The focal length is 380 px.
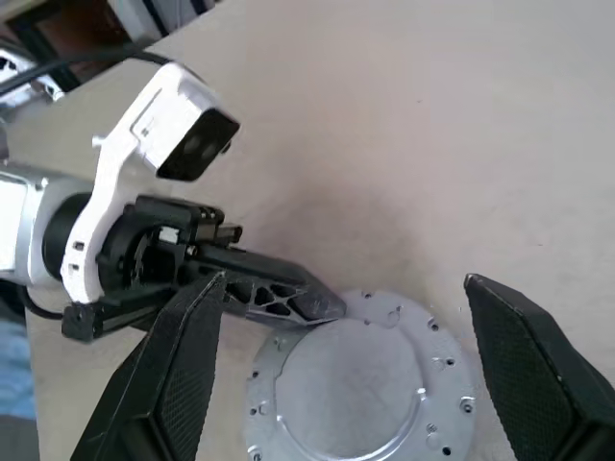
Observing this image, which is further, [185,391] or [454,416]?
[454,416]

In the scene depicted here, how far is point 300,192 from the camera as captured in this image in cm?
27.8

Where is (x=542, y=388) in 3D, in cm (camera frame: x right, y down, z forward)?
(4.4, 2.9, 6.9)

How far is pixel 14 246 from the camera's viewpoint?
0.579 feet

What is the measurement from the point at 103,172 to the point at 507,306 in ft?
0.510

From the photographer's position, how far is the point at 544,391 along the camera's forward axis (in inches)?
2.68

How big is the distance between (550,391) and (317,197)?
0.695ft

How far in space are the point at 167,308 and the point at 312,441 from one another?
110 mm

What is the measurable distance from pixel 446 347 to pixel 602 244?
0.334 feet

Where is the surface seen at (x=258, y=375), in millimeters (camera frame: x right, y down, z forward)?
(-21, 70, 182)

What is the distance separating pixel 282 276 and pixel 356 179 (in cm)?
13.8

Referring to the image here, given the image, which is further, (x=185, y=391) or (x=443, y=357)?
(x=443, y=357)

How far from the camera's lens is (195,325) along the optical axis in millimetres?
77

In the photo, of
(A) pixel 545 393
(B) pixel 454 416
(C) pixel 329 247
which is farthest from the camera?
(C) pixel 329 247

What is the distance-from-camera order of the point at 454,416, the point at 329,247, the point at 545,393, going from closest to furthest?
1. the point at 545,393
2. the point at 454,416
3. the point at 329,247

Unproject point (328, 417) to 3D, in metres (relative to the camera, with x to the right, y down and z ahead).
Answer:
(0.011, 0.079, 0.159)

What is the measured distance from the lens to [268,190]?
0.287 metres

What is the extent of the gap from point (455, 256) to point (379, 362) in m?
0.083

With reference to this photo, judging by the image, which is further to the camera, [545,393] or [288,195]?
[288,195]

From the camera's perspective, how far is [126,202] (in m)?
0.166

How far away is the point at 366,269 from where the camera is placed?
0.738 feet

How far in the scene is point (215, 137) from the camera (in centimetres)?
16.7

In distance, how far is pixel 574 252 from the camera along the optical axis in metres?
0.194
